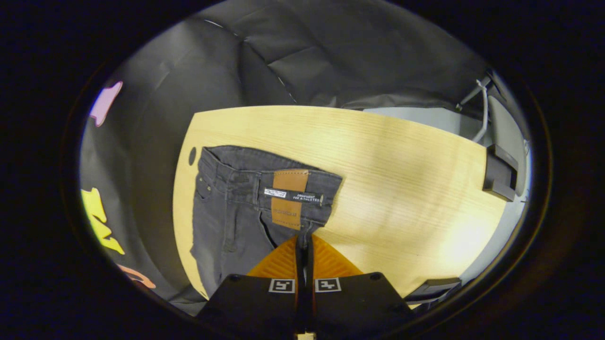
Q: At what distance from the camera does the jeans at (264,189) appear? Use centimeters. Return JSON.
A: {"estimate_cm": 19}
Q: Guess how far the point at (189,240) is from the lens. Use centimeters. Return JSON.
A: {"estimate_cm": 34}
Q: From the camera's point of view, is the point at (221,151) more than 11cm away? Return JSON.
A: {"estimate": true}
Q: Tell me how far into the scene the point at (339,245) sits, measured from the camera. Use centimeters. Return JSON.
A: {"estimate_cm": 15}
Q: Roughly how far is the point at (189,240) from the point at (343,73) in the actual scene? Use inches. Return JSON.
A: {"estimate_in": 39}
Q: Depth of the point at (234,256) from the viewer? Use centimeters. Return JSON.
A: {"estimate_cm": 20}
